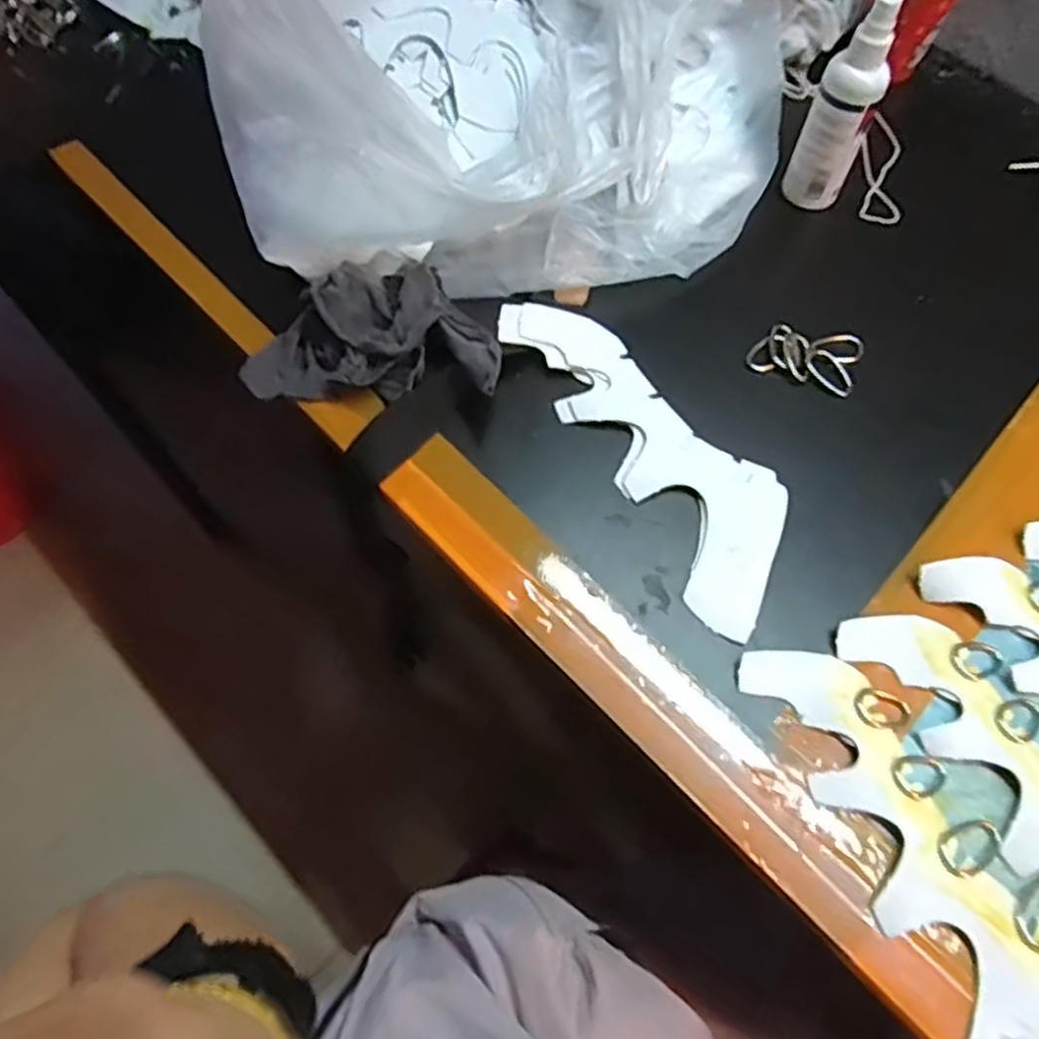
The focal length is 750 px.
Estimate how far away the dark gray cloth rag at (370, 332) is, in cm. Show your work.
Endpoints: (241, 367), (502, 361)
Actual span: about 15.1 cm
Apparent span = sqrt((502 - 241)^2 + (367 - 361)^2) = 261 px
Depth = focal length * actual span / apparent span = 750 * 15.1 / 261 = 43.4 cm
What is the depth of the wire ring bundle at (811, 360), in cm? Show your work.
Endpoints: (746, 354), (854, 387)
Actual span: about 7.0 cm
Apparent span = sqrt((854 - 746)^2 + (387 - 354)^2) = 113 px
Depth = focal length * actual span / apparent span = 750 * 7.0 / 113 = 46.5 cm
